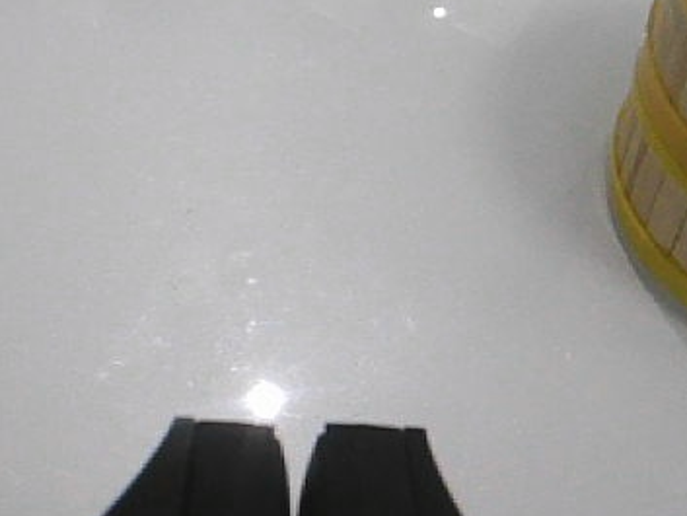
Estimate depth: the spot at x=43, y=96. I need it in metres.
Roughly 0.51 metres.
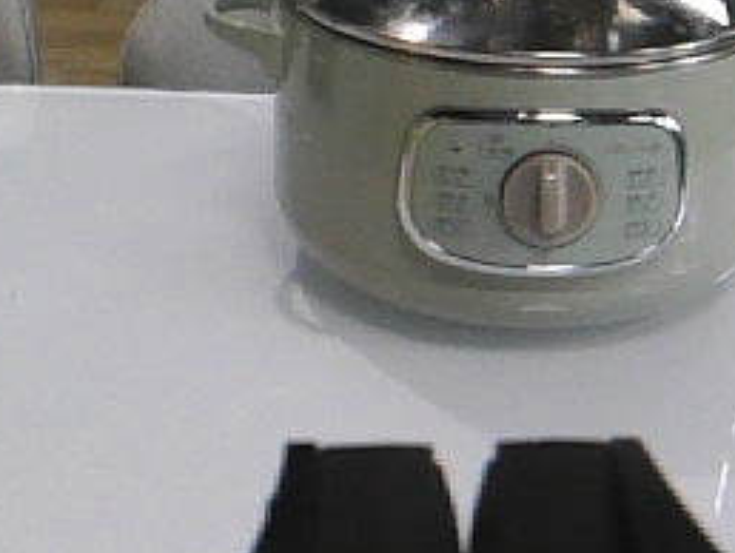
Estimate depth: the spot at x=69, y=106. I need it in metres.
Roughly 0.87 metres.
